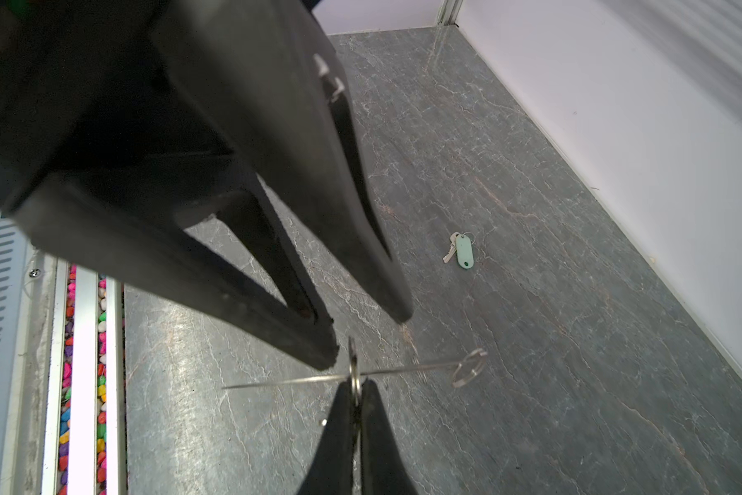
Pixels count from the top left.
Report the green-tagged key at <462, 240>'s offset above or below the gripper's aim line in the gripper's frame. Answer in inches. Down 3.5 inches
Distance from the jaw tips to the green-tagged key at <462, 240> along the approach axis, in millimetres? 299 millimetres
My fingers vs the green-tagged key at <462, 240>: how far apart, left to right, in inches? Right 6.1 inches
